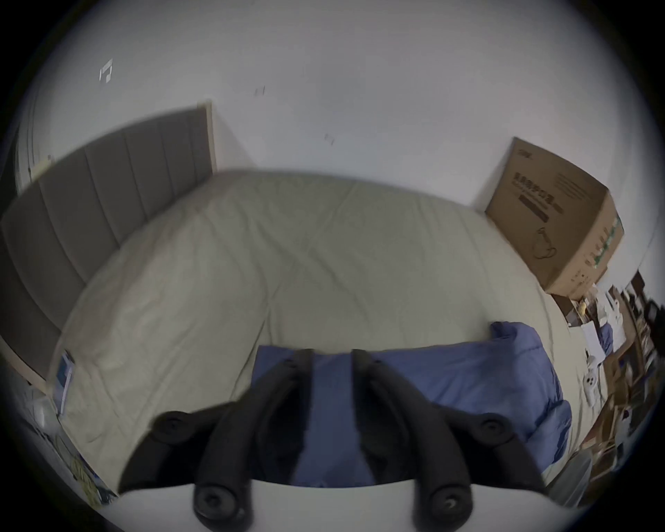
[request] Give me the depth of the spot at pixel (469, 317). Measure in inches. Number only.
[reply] 13.6
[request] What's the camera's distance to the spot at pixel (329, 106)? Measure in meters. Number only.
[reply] 0.661
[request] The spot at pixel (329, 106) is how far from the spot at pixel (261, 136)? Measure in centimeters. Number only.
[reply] 34.3
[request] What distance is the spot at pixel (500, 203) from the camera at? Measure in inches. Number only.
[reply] 30.4
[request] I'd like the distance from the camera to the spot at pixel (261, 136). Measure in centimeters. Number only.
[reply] 75.7
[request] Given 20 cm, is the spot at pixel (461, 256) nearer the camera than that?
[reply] No
